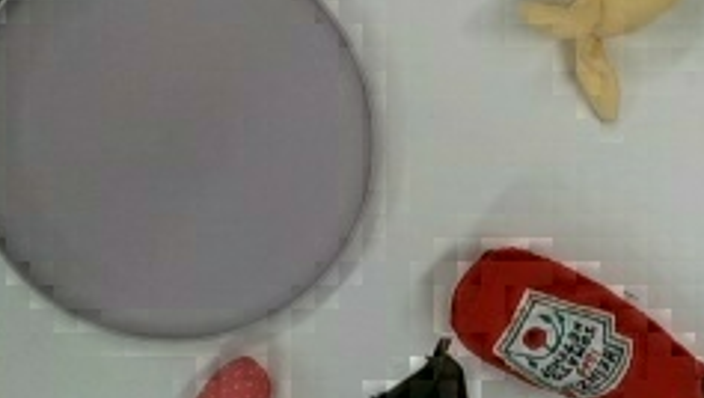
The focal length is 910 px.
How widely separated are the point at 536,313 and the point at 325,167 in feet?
0.491

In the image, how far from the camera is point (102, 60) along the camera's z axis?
544 mm

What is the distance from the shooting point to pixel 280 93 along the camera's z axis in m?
0.544

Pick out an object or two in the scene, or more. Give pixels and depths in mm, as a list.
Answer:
- Ketchup (577, 351): 512 mm

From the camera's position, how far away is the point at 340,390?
0.552 m

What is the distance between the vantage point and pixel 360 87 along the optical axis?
0.547m

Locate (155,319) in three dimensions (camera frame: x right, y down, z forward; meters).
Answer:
(-0.114, 0.070, 0.539)

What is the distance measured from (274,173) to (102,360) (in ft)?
0.505

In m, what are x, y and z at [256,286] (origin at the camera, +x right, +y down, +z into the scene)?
(-0.056, 0.052, 0.541)

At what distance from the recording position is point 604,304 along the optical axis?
1.703 feet

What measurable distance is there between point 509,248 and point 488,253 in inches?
0.74

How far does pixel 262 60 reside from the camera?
0.544m

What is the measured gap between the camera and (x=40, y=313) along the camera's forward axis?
564mm

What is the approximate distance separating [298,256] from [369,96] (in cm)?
10.5

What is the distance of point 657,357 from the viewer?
51.2 cm
